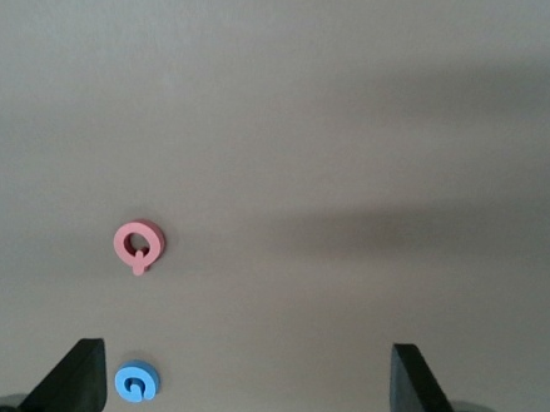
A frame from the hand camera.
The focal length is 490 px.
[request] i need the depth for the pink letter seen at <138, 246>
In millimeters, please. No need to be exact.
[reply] 342 mm
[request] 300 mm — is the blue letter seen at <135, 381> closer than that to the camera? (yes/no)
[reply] No
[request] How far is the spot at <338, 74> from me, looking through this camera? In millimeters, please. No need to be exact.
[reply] 290 mm
